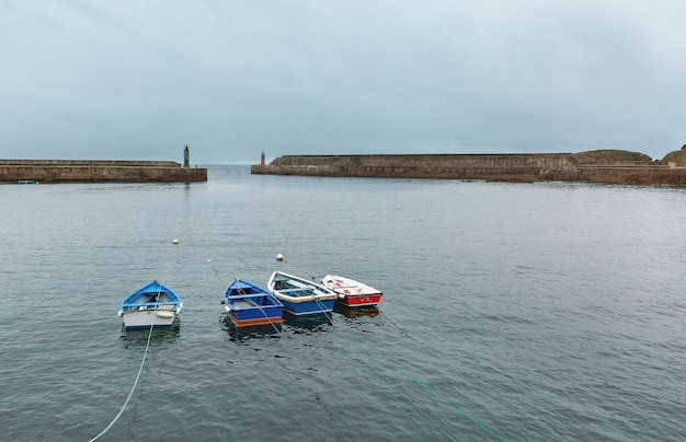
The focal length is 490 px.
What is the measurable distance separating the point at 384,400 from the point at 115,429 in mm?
6772

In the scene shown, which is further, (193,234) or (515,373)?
(193,234)

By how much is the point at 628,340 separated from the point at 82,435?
17.7 m

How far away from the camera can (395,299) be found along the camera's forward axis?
22719 millimetres

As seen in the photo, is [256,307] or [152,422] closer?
[152,422]

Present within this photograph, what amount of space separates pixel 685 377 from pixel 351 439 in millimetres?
10809

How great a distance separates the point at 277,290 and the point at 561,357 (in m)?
11.4

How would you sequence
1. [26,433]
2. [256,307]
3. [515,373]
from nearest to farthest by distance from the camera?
1. [26,433]
2. [515,373]
3. [256,307]

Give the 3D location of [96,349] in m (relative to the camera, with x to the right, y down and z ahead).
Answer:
(-8.22, 4.30, 16.31)

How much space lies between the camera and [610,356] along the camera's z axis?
16.4 metres

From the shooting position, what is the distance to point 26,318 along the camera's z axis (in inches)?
752

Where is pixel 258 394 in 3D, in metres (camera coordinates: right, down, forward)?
(-2.34, 4.79, 13.48)

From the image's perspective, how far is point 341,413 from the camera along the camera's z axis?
41.5 ft

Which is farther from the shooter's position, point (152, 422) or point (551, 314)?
point (551, 314)

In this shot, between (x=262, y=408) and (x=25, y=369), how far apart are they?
7.72 metres

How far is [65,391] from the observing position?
1343cm

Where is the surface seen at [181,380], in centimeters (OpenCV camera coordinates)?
(-471, 464, 1422)

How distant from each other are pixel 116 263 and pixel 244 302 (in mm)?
12865

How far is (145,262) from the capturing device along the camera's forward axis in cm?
2975

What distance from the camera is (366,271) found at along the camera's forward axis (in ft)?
91.3

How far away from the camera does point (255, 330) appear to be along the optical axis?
18391mm

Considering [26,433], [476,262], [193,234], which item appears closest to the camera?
[26,433]

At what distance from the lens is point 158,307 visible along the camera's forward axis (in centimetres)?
1816
